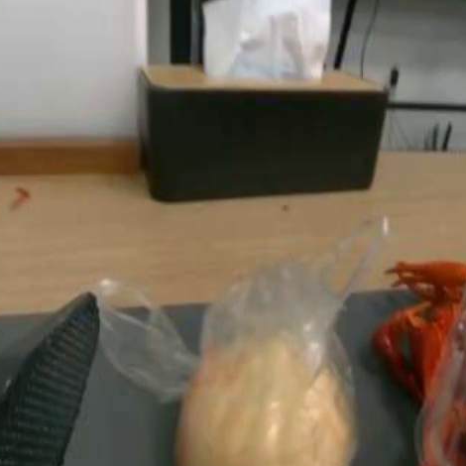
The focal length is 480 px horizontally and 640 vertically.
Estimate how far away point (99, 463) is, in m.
0.222
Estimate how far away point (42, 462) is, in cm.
9.1
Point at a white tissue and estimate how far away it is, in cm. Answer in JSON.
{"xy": [268, 29], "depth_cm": 46.4}
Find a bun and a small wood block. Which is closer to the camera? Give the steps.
Bun: at (267, 452), depth: about 18.3 cm
Small wood block: at (55, 156), depth: about 45.7 cm
Comparison: 18.3 < 45.7
Closer to the camera: bun
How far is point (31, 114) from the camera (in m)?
0.451
